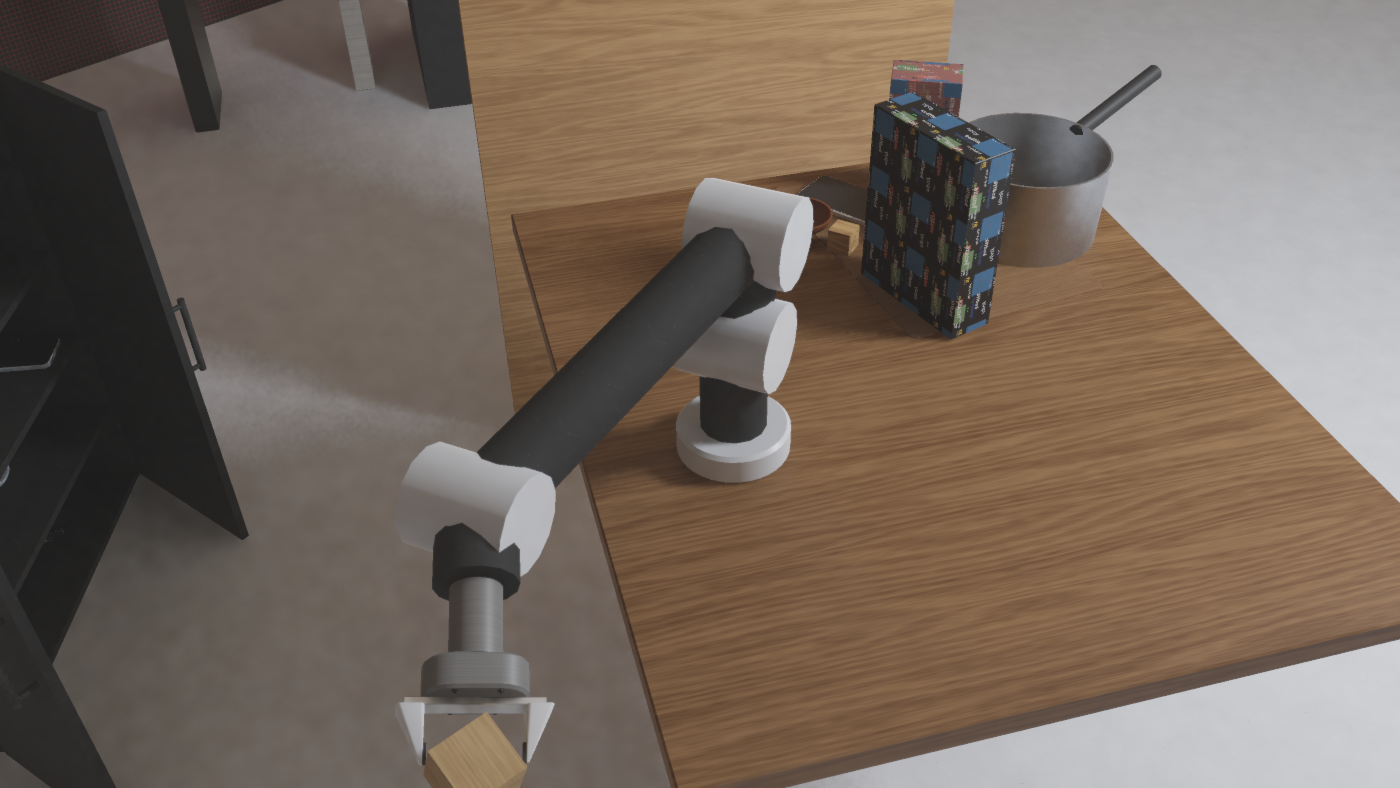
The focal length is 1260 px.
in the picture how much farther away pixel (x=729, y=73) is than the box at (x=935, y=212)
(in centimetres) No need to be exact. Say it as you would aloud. Sixty-three centimetres
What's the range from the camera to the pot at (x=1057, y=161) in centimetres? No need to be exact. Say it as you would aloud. One hundred sixty-nine centimetres
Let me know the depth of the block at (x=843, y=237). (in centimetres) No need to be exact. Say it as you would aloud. One hundred sixty centimetres
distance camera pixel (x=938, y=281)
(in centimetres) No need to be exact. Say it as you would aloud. One hundred forty-six centimetres
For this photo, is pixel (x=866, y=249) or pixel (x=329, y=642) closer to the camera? Pixel (x=866, y=249)
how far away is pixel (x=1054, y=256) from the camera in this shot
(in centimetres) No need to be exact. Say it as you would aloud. One hundred fifty-eight centimetres
